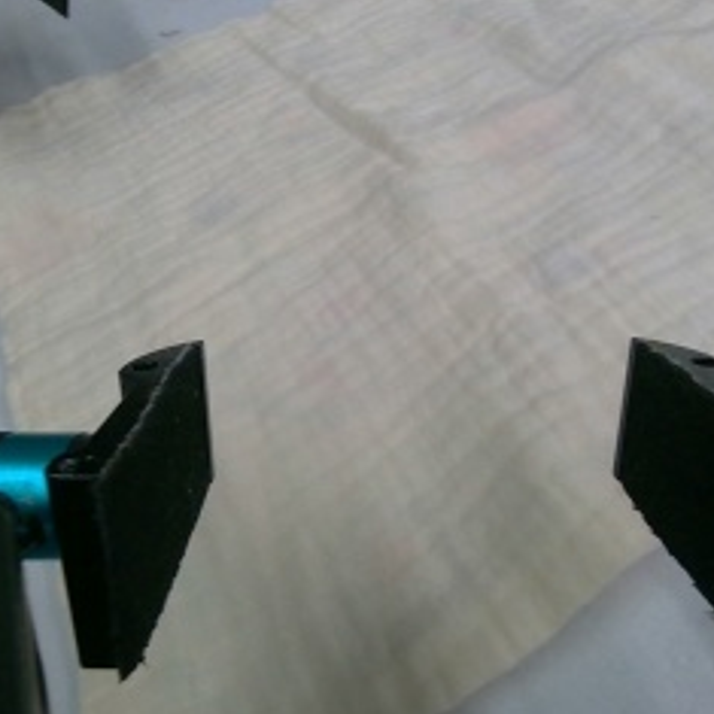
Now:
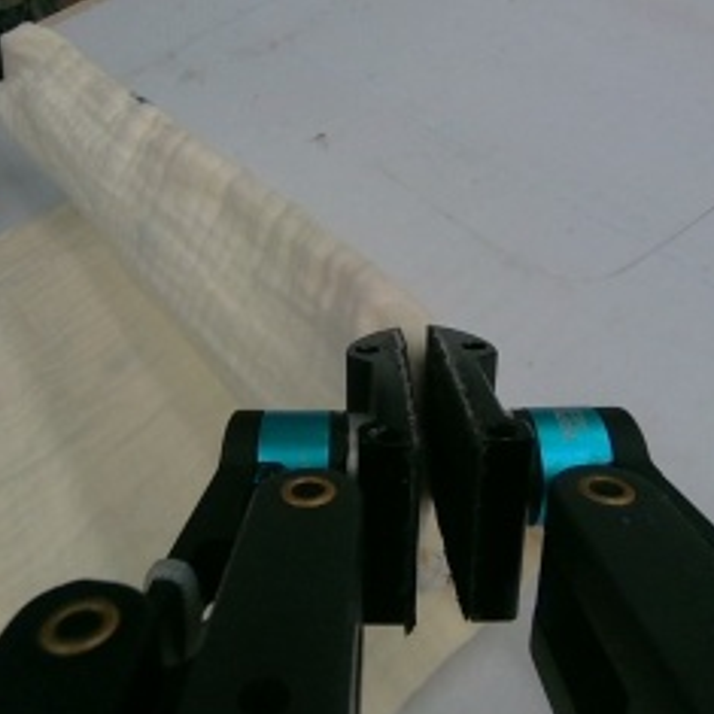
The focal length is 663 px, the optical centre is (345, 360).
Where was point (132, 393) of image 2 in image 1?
[225, 247]
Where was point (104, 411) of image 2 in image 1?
[192, 264]
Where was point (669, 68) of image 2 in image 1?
out of view
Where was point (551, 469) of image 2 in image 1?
on the gripper
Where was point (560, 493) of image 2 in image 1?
on the gripper
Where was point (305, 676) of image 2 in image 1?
on the gripper
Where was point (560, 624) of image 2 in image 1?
on the gripper
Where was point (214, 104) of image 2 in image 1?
out of view
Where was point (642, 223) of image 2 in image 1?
out of view
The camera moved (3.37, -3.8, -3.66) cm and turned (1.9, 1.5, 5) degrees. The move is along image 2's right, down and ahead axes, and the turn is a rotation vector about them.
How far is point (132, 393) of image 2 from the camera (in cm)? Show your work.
Same point in image 1: (225, 247)
Lens distortion: small
Corrected for the turn = (225, 247) rotated by (-1.9, -1.5, -5) degrees = (199, 281)
Disparity in y = 281 - 393 = -112 px
Pixels from centre = 281 - 360 = -79 px
Depth = (focal length * move down - pixels from centre * move ahead) / disparity = (663 * (-3.8) - (-79) * (-3.66)) / (-112) = (-2519.4 - 289.14) / (-112) = -2808.54 / (-112) = 25.1 cm
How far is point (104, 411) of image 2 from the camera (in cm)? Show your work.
Same point in image 1: (192, 264)
Lens distortion: small
Corrected for the turn = (192, 264) rotated by (-1.9, -1.5, -5) degrees = (167, 300)
Disparity in y = 300 - 411 = -111 px
Pixels from centre = 300 - 360 = -60 px
Depth = (focal length * move down - pixels from centre * move ahead) / disparity = (663 * (-3.8) - (-60) * (-3.66)) / (-111) = (-2519.4 - 219.6) / (-111) = -2739 / (-111) = 24.7 cm
